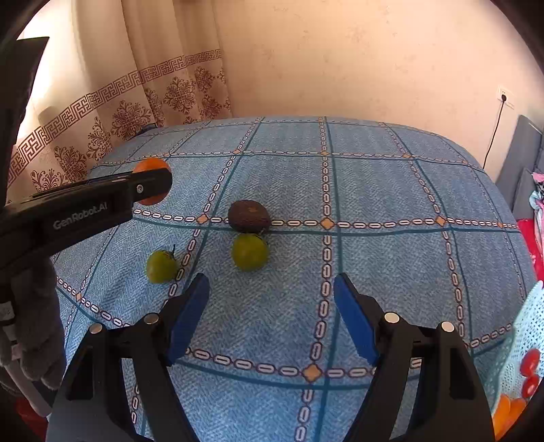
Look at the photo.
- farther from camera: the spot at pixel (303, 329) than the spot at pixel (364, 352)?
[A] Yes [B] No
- [A]
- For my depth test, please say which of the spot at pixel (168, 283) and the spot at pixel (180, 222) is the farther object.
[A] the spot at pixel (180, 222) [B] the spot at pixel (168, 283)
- [A]
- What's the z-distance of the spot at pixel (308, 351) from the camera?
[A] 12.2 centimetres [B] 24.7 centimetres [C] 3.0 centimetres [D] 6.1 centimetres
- [A]
